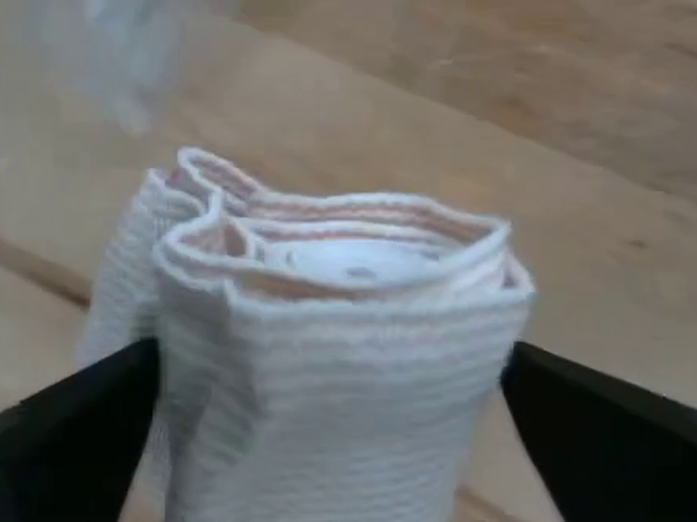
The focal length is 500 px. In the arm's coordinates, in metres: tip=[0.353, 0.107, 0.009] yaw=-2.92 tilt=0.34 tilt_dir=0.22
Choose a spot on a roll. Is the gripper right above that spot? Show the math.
Roll: pixel (339, 367)
Where the gripper would land: (333, 360)
Offset right in the image ≈ 0.007 m
Offset up in the image ≈ 0.014 m
Image right, in the arm's axes = (cos(yaw), sin(yaw)) = (cos(-2.92), sin(-2.92)) = (-0.976, -0.220)
Image up, in the arm's axes = (-sin(yaw), cos(yaw)) = (0.220, -0.976)
Move = offset right × image right + offset up × image up = 0.007 × (-0.976, -0.220) + 0.014 × (0.220, -0.976) = (-0.004, -0.015) m
Goal = tip + move = (0.353, 0.107) + (-0.004, -0.015) = (0.349, 0.092) m
Length of the move = √((-0.004)² + (-0.015)²) = 0.016 m
Lined up (within 0.02 m)? 0.016 < 0.02, so yes
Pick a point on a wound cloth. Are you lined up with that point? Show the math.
Wound cloth: pixel (192, 398)
Where the gripper would land: (333, 360)
Offset right in the image ≈ -0.020 m
Offset up in the image ≈ 0.001 m
Image right, in the arm's axes = (cos(yaw), sin(yaw)) = (cos(-2.92), sin(-2.92)) = (-0.976, -0.220)
Image up, in the arm's axes = (-sin(yaw), cos(yaw)) = (0.220, -0.976)
Move = offset right × image right + offset up × image up = -0.020 × (-0.976, -0.220) + 0.001 × (0.220, -0.976) = (0.020, 0.003) m
Goal = tip + move = (0.353, 0.107) + (0.020, 0.003) = (0.373, 0.110) m
Length of the move = √(0.020² + 0.003²) = 0.02022 m
Lined up (within 0.02 m)? 0.02022 ≥ 0.02, so no
